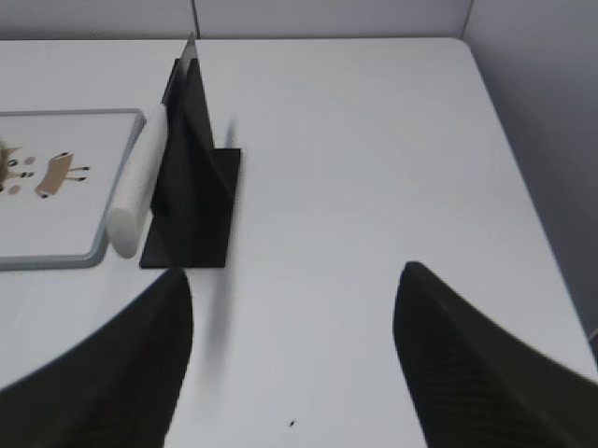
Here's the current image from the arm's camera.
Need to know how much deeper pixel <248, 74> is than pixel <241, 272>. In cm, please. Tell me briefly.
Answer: About 19.5 cm further away.
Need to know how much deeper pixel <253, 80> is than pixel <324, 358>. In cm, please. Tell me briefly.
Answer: About 23.7 cm further away.
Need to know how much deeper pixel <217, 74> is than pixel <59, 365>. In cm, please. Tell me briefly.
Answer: About 53.7 cm further away.
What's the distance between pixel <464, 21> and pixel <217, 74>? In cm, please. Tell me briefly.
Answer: Close to 35.6 cm.
